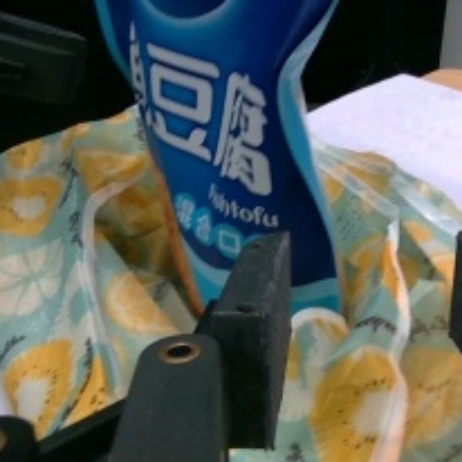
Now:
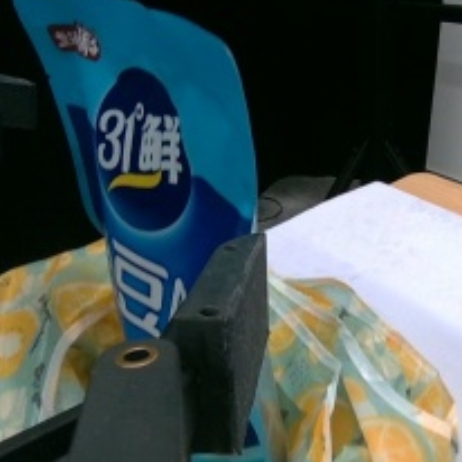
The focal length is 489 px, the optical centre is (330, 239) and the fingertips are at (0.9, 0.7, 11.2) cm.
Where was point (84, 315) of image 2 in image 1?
[108, 183]
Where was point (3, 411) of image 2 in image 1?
[34, 265]
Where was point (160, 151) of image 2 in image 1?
out of view
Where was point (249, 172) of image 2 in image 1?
out of view
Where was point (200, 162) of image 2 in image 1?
out of view
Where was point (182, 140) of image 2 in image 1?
out of view
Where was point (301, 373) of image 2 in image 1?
[353, 226]
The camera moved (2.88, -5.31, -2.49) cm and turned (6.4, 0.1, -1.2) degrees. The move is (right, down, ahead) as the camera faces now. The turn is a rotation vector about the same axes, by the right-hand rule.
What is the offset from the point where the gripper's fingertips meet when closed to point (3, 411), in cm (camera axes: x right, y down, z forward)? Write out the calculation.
Same point in image 1: (34, 265)
Lens distortion: small
With the camera's turn undone = (34, 265) rotated by (-6.4, -0.1, 1.2) degrees = (28, 314)
Parallax in y = 314 - 411 = -97 px
Pixels from centre = 314 - 239 = 75 px
Depth = (focal length * move down - pixels from centre * move ahead) / parallax = (489 * (-5.31) - 75 * (-2.49)) / (-97) = (-2596.59 - (-186.75)) / (-97) = -2409.84 / (-97) = 24.8 cm
Right of the camera ≈ -16.8 cm
Down from the camera ≈ 8.8 cm
From the fingertips = (right, down, depth) - fingertips = (-16.8, 8.8, 24.8) - (0.9, 0.7, 11.2) = (-17.7, 8.1, 13.6) cm
Is that point where the fingertips would close? no
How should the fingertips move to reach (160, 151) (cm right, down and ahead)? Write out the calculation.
Same point in image 1: out of view, so can't triangulate
Depth by eye ≈ 17.8 cm
Right of the camera = (x - centre x) * depth / focal length = (160 - 330) * 17.8 / 489 = -6.2 cm
Down from the camera = (y - centre y) * depth / focal length = (151 - 239) * 17.8 / 489 = -3.2 cm
From the fingertips = (right, down, depth) - fingertips = (-6.2, -3.2, 17.8) - (0.9, 0.7, 11.2) = (-7.1, -3.9, 6.6) cm
Is that point where the fingertips would close? no
